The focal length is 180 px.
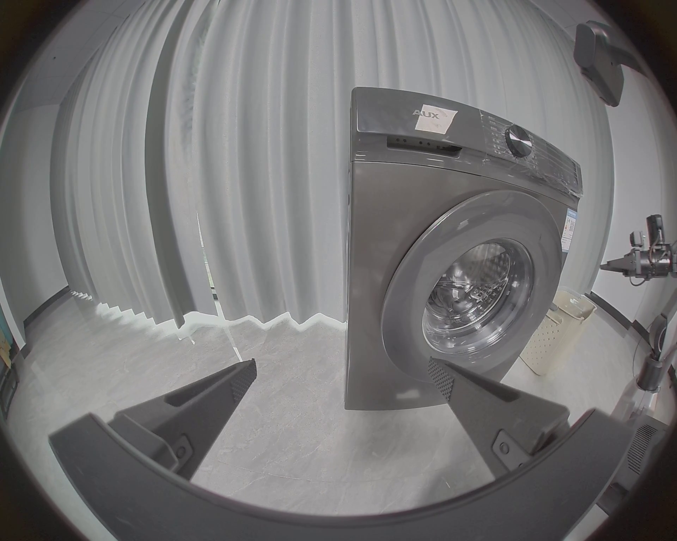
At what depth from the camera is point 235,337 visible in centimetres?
85.6

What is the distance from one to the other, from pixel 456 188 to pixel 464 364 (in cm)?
46.5

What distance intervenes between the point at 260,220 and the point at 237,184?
0.632ft

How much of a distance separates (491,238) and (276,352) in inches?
34.99

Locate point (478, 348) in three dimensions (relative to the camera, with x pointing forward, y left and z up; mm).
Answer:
(397, -386, -214)

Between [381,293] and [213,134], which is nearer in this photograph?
[381,293]

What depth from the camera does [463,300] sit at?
0.474m

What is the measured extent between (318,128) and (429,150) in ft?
2.007

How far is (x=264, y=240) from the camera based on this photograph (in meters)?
0.836

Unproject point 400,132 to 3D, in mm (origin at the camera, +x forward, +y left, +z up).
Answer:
(213, -90, 194)

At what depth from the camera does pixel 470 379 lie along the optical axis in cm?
6.1

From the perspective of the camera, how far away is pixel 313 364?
0.739m

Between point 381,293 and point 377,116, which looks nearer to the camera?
point 377,116

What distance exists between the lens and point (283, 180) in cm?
70.6

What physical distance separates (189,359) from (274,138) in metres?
1.084

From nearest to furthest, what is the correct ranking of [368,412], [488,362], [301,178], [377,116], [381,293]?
[377,116]
[381,293]
[488,362]
[368,412]
[301,178]

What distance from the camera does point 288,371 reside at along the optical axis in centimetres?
70.1

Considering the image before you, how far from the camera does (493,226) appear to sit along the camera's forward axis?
27.3 centimetres

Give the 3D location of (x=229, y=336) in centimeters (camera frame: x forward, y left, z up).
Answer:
(86.0, 57.0, -35.7)

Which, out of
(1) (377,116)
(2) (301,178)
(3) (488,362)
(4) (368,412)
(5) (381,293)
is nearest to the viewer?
(1) (377,116)

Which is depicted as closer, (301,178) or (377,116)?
(377,116)

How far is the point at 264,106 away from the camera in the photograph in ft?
1.931

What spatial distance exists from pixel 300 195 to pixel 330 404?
0.843m
